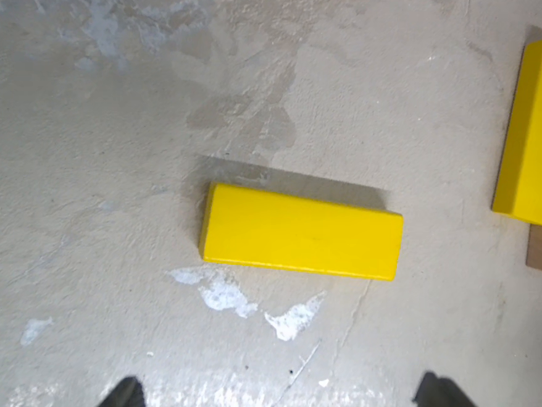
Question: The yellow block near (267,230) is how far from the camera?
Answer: About 0.176 meters.

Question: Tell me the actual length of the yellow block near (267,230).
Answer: About 0.090 meters.

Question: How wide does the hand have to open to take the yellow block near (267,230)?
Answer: About 0.029 meters.

